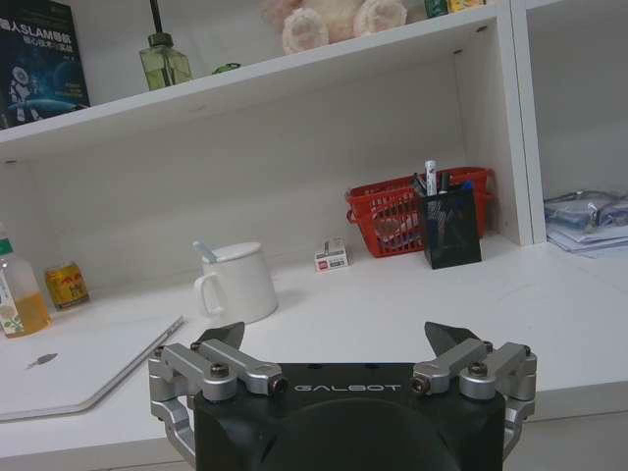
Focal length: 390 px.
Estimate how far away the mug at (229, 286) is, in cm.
50.8
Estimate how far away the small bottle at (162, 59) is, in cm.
68.2
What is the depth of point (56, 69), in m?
0.760
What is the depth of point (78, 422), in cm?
36.3
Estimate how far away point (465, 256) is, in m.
0.559
